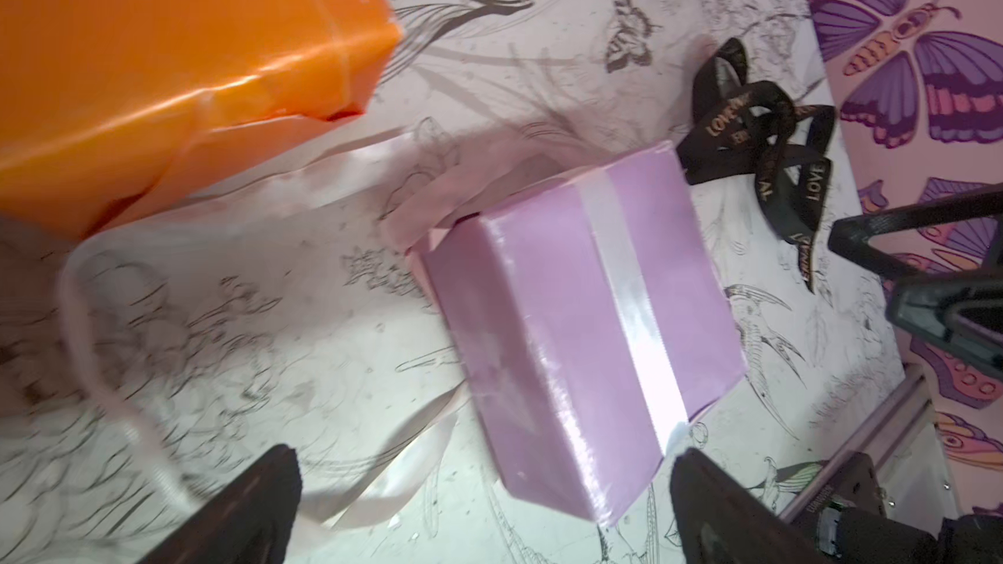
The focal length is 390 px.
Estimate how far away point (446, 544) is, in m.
0.206
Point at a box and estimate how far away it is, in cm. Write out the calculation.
Location: (555, 275)
Edge pixels: (539, 182), (650, 482)
Size in the image = sqrt((650 - 539)^2 + (482 - 182)^2) = 320 px
Real size: about 13.3 cm
Depth = focal length * real size / size in the image = 390 * 13.3 / 320 = 16.2 cm
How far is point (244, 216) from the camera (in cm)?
18.3
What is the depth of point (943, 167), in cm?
46.1
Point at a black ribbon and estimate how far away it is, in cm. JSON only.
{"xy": [764, 117], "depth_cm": 41.3}
